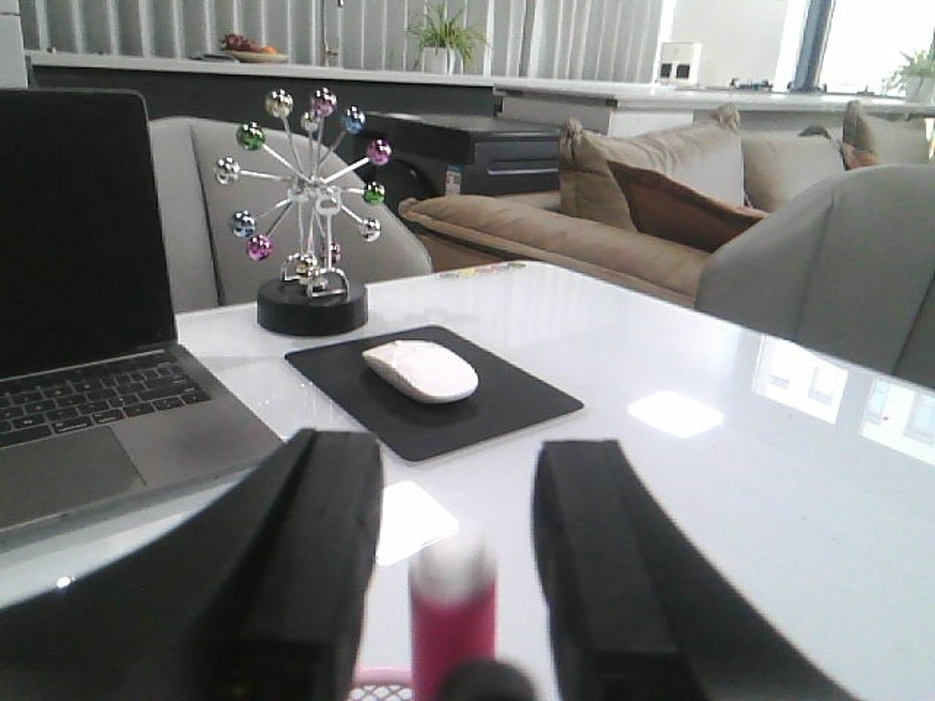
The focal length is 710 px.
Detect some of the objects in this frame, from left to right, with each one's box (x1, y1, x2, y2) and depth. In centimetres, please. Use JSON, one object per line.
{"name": "gray laptop", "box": [0, 91, 279, 543], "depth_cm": 49.5}
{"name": "gray chair", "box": [150, 117, 432, 311], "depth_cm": 88.5}
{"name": "colorful ball kinetic sculpture", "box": [215, 88, 392, 336], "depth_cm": 67.9}
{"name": "black mouse pad", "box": [285, 326, 583, 461], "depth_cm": 56.1}
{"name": "white computer mouse", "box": [362, 340, 478, 403], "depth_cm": 54.9}
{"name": "gray chair", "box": [695, 165, 935, 387], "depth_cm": 89.8}

